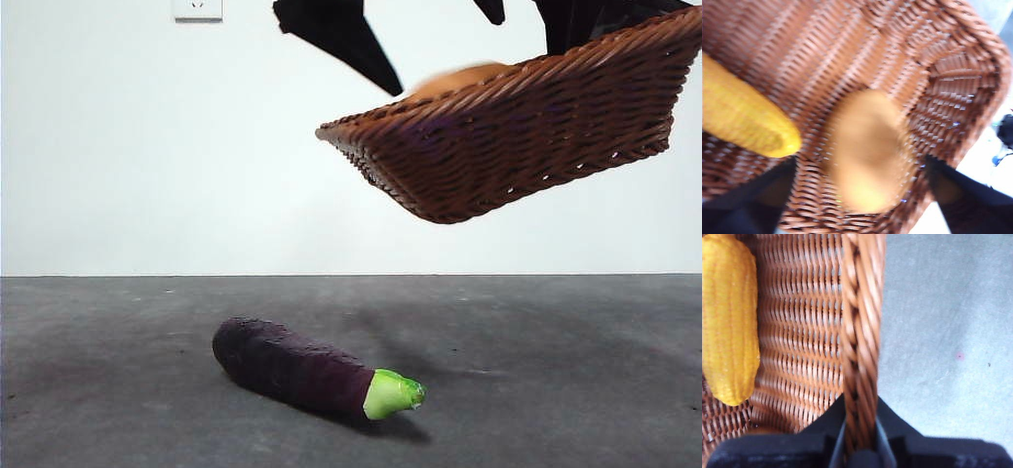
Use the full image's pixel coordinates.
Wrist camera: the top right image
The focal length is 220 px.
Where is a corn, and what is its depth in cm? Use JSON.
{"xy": [745, 111], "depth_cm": 15.9}
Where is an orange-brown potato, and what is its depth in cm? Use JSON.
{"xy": [870, 151], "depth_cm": 19.7}
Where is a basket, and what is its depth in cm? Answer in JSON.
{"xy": [944, 73], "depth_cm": 23.1}
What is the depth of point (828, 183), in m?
0.209
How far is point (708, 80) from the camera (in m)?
0.149
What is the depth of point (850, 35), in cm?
19.5
